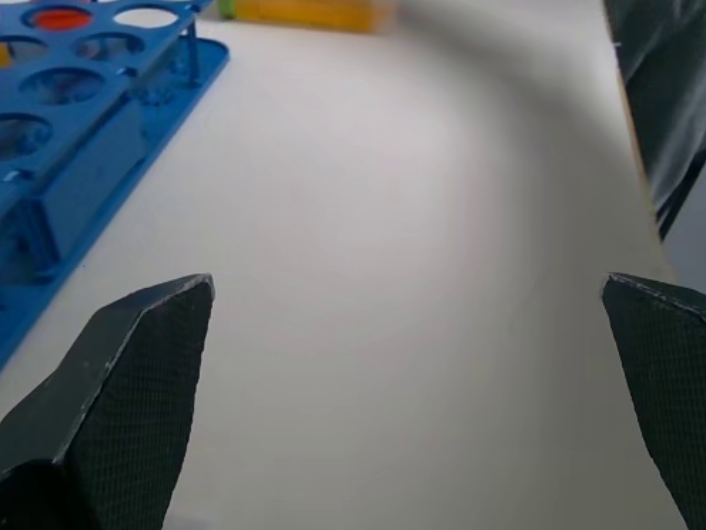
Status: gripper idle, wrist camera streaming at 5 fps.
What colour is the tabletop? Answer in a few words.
White or pale grey
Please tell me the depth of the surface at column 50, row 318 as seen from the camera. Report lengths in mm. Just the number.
184
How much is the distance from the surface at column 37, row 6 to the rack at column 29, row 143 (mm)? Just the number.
101
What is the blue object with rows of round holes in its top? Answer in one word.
Rack
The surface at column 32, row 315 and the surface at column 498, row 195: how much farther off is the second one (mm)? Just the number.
86
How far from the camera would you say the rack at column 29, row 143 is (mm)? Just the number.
184
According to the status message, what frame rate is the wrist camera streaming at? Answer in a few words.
5 fps
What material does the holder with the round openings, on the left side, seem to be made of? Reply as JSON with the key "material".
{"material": "plastic"}
